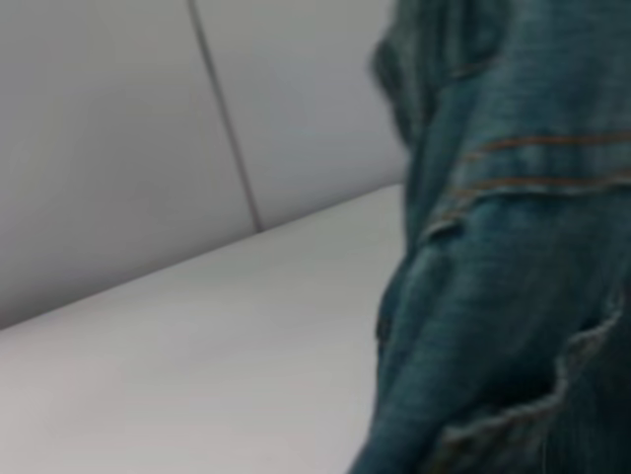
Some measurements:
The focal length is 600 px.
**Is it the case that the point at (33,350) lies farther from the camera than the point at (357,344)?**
yes

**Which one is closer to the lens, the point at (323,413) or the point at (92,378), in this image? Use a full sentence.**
Depth-wise, of the point at (323,413) and the point at (92,378), the nearer is the point at (323,413).

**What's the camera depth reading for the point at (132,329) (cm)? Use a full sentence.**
The point at (132,329) is at a depth of 53.1 cm.

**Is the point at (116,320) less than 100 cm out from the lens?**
yes

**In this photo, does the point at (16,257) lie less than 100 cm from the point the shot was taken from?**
yes

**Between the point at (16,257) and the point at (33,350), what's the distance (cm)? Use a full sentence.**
distance from the point at (16,257) to the point at (33,350) is roughly 12.2 cm

